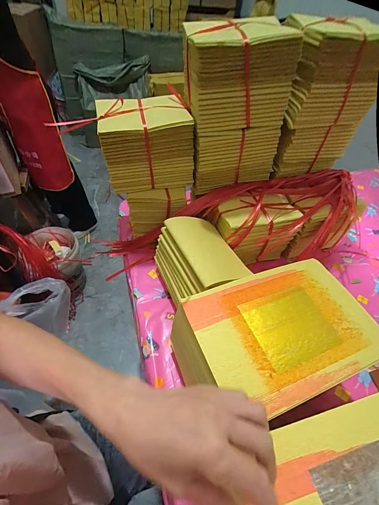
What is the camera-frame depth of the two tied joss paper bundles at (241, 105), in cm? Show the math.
Opposite edges: (239, 18), (239, 183)
True size across the view ≈ 30.1 cm
Apparent size = 183 - 18 = 165 px
Focal length ≈ 270 px
Depth = focal length * true size / apparent size = 270 * 30.1 / 165 = 49.3 cm
